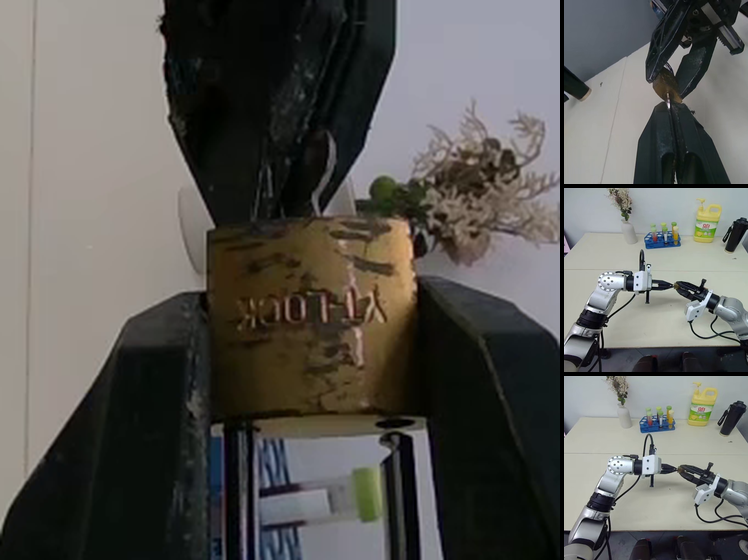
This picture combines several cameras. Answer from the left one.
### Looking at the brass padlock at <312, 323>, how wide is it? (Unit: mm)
22 mm

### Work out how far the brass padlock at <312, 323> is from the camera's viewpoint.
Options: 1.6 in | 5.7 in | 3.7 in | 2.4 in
3.7 in

